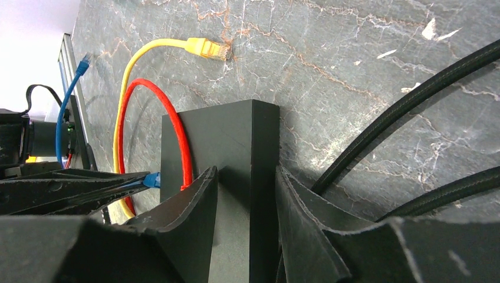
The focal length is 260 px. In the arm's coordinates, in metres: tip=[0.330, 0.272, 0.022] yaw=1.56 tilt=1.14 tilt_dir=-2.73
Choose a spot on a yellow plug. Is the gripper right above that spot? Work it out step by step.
Yellow plug: pixel (209, 49)
Where the gripper would land: (246, 171)
Gap right in the picture ≈ -0.044 m
Gap up in the picture ≈ 0.090 m
Picture right, in the arm's axes = (cos(yaw), sin(yaw)) = (cos(1.56), sin(1.56)) = (0.011, 1.000)
Picture up, in the arm's axes = (-sin(yaw), cos(yaw)) = (-1.000, 0.011)
Move = gap right × picture right + gap up × picture up = -0.044 × (0.011, 1.000) + 0.090 × (-1.000, 0.011) = (-0.090, -0.043) m
Target = tip + move = (0.330, 0.272) + (-0.090, -0.043) = (0.240, 0.229) m
Length of the move = √((-0.090)² + (-0.043)²) = 0.100 m
Lined up (within 0.02 m)? 0.100 ≥ 0.02, so no
